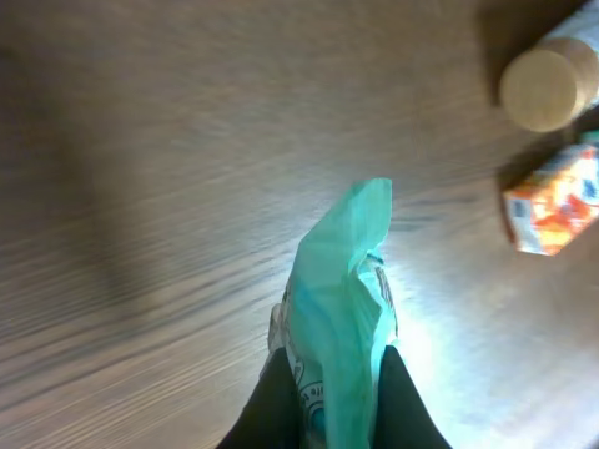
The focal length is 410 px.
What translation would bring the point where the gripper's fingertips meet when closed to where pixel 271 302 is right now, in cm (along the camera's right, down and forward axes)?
(-2.1, 0.7, 12.2)

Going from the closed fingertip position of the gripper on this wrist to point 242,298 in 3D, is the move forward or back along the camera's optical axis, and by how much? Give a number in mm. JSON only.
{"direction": "forward", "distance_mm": 115}

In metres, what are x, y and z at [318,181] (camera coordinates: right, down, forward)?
(0.011, -0.023, 0.213)

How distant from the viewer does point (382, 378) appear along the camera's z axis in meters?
0.071

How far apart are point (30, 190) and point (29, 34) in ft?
0.185

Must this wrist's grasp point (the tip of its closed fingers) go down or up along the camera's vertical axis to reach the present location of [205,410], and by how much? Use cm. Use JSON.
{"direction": "down", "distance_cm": 6.3}

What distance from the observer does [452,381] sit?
0.299m

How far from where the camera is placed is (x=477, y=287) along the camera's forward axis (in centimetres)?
28.7

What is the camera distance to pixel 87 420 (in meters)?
0.190

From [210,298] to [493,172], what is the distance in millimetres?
201

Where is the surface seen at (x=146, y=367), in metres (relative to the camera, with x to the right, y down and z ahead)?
(-0.072, 0.068, 0.196)

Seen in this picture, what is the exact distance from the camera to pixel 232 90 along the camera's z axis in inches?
7.27

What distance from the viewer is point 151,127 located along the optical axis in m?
0.174

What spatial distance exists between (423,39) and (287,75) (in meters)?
0.086

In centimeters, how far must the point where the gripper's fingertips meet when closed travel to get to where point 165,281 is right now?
11.8

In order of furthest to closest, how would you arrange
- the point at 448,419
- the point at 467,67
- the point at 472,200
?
the point at 448,419
the point at 472,200
the point at 467,67

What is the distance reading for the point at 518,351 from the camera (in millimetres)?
330

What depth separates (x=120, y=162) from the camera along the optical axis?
17.2cm

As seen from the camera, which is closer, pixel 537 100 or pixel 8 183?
pixel 8 183

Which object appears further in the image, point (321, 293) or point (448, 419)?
point (448, 419)

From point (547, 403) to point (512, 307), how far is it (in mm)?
140

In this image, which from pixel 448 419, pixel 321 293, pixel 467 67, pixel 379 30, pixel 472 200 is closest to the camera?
pixel 321 293

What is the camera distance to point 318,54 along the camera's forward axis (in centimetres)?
19.8

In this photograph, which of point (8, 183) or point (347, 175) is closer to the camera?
point (8, 183)

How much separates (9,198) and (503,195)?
0.280 m

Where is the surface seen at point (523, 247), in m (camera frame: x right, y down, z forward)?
(0.169, 0.017, 0.294)

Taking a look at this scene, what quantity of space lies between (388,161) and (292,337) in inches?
6.58
